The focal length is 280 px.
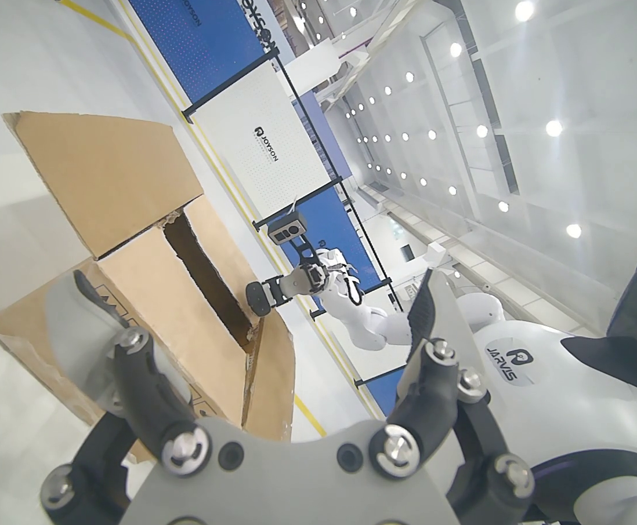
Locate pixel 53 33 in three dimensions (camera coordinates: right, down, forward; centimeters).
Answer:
(-153.4, -134.0, 132.7)

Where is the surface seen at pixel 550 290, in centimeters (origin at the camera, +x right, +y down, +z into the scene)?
(478.0, 56.5, 592.6)

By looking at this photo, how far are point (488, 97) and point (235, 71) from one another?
4.67 m

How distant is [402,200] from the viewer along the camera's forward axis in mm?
8154

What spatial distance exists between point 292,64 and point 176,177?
5780 millimetres

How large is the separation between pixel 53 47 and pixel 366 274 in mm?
3496

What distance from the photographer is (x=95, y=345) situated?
0.232ft

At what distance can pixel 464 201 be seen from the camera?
6.99 m

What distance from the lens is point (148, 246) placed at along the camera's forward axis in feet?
0.91

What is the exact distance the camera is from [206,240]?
417mm

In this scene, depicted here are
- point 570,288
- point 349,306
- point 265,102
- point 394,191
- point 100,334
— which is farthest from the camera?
point 394,191

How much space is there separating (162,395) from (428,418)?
6.4 cm

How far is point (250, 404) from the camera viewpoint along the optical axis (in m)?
0.33

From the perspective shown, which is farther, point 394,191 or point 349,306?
point 394,191

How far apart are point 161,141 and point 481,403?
1.489 ft

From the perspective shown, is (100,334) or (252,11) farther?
(252,11)

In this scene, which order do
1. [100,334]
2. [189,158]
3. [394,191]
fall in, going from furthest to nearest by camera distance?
[394,191] → [189,158] → [100,334]

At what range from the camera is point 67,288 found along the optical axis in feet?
0.24

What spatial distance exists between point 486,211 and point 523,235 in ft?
3.07

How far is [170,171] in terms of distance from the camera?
14.79 inches

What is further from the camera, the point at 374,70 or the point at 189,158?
the point at 374,70

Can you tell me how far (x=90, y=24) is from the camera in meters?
1.74

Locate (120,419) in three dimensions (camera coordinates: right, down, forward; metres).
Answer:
(-0.059, 0.047, 0.075)
